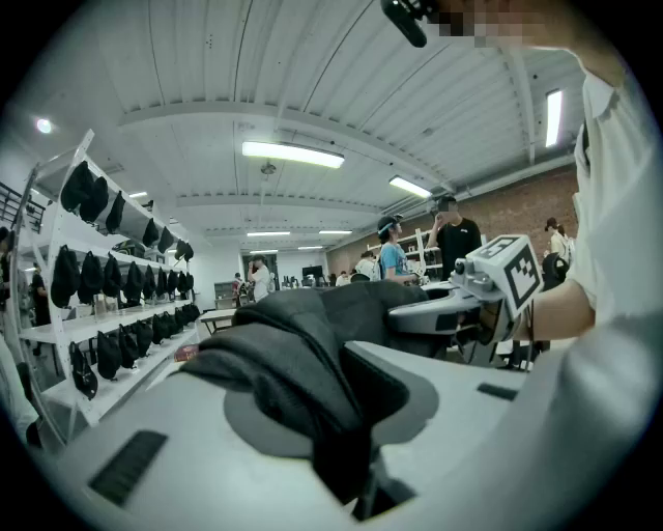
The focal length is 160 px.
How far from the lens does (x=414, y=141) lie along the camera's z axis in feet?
6.04

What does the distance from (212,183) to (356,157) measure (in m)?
2.49

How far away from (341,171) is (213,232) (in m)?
4.17

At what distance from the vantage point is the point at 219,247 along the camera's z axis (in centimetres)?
461.2

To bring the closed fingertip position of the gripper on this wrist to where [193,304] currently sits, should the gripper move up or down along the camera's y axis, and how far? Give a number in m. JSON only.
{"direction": "down", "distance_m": 0.485}

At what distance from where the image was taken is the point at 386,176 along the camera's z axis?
285.0 centimetres

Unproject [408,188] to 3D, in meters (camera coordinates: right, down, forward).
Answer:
(1.443, -1.444, 2.584)

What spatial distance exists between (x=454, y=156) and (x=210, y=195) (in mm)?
4649

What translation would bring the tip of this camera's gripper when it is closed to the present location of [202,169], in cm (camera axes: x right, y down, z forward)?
(-198.0, -151.9, 165.5)

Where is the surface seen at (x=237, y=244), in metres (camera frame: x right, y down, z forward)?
(-3.239, -0.728, 4.916)

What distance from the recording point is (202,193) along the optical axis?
7.629ft

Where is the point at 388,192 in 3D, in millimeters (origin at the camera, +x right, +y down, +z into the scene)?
(1429, -1815, 3558)

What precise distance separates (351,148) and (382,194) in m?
1.91

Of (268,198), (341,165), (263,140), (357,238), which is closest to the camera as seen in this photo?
(263,140)

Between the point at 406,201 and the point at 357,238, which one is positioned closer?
the point at 406,201

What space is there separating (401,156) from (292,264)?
4.50m

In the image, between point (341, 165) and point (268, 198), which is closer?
point (341, 165)

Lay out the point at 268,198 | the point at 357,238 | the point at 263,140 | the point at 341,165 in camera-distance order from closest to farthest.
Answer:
the point at 263,140
the point at 341,165
the point at 268,198
the point at 357,238

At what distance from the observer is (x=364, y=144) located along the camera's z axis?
1.66 m

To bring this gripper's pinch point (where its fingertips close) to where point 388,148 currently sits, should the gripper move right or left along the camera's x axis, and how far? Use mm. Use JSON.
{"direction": "right", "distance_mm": 822}

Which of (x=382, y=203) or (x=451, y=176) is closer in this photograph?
(x=451, y=176)

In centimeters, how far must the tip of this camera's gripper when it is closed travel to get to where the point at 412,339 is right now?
9.8

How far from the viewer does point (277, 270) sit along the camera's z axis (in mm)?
5151

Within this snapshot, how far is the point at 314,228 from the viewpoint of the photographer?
5021 millimetres

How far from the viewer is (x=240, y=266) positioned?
4.91 metres

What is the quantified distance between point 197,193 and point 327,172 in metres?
2.52

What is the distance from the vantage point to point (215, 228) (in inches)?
161.20
